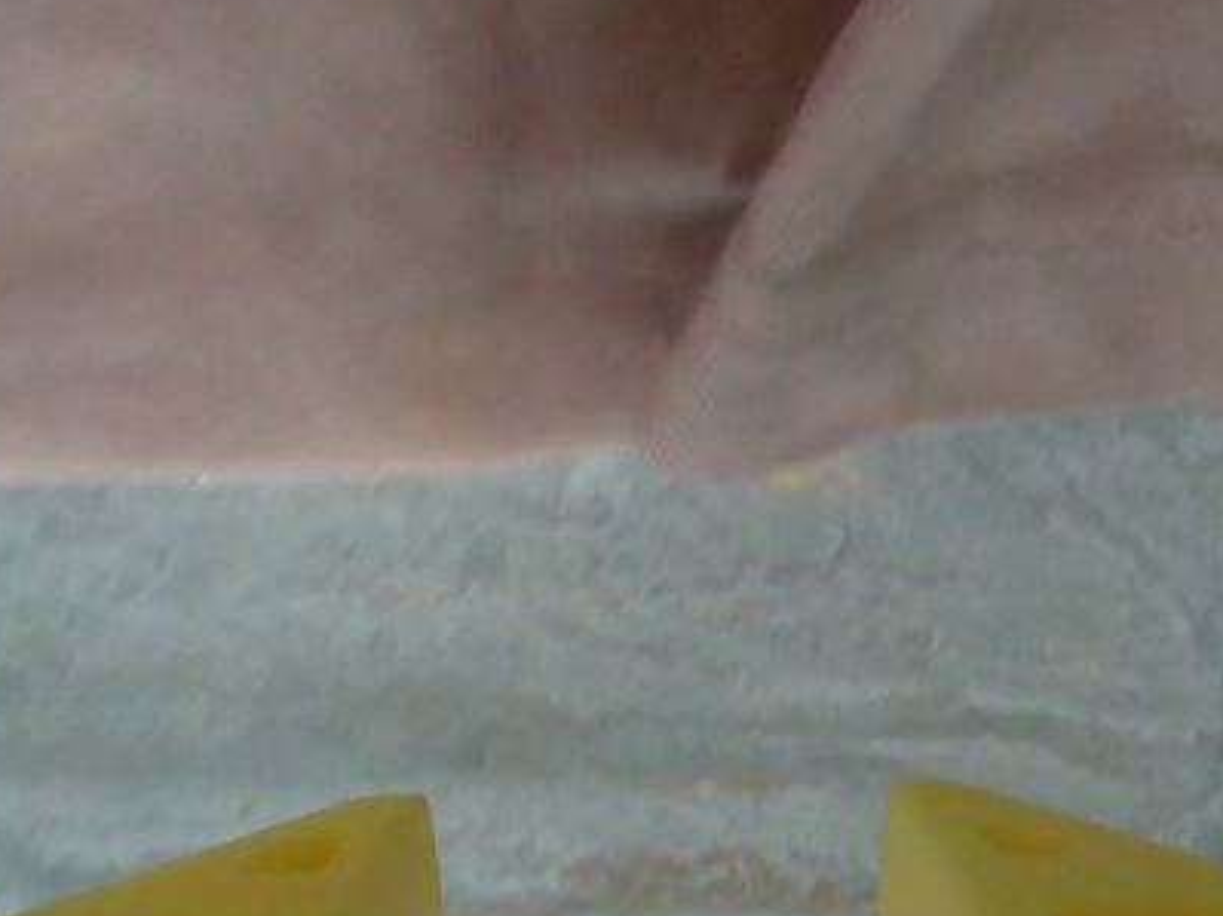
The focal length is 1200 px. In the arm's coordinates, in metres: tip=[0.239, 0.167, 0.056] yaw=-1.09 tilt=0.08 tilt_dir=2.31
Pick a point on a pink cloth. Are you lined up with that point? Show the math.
Pink cloth: at (209, 62)
Going straight down, the gripper lands at: (687, 531)
Gap right in the picture: about -0.038 m
Gap up in the picture: about 0.055 m
Picture right, in the arm's axes = (cos(yaw), sin(yaw)) = (cos(-1.09), sin(-1.09)) = (0.462, -0.887)
Picture up, in the arm's axes = (-sin(yaw), cos(yaw)) = (0.887, 0.462)
Move = gap right * picture right + gap up * picture up = -0.038 * (0.462, -0.887) + 0.055 * (0.887, 0.462) = (0.031, 0.059) m
Target = tip + move = (0.239, 0.167) + (0.031, 0.059) = (0.270, 0.226) m
Distance to move = sqrt(0.031^2 + 0.059^2) = 0.067 m
Lined up (within 0.02 m)? 0.067 >= 0.02, so no
